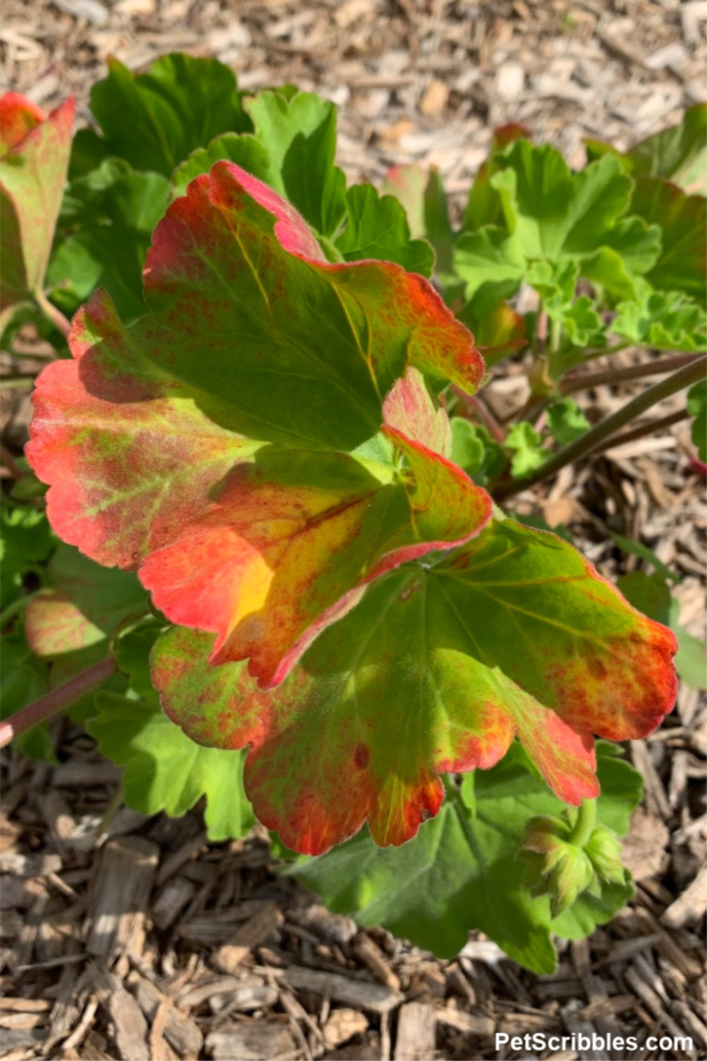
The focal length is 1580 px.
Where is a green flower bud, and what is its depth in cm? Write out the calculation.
Location: (569, 857)
Endpoints: (525, 863), (620, 850)
Span in pixels = sqrt((620 - 525)^2 + (863 - 850)^2) = 96 px
True span: about 1.6 cm
Depth = focal length * true span / span in pixels = 1580 * 1.6 / 96 = 26.3 cm
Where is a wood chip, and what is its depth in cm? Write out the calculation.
Location: (121, 893)
Endpoints: (103, 957), (137, 837)
Span in pixels = sqrt((137 - 103)^2 + (957 - 837)^2) = 125 px
True span: about 2.5 cm
Depth = focal length * true span / span in pixels = 1580 * 2.5 / 125 = 31.6 cm
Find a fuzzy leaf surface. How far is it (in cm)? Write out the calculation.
Location: (433, 689)
Endpoints: (199, 740), (665, 630)
Span in pixels = sqrt((665 - 199)^2 + (740 - 630)^2) = 479 px
True span: about 7.3 cm
Depth = focal length * true span / span in pixels = 1580 * 7.3 / 479 = 24.1 cm
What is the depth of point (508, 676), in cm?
24.3
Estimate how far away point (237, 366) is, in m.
0.246
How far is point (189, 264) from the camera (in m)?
0.241
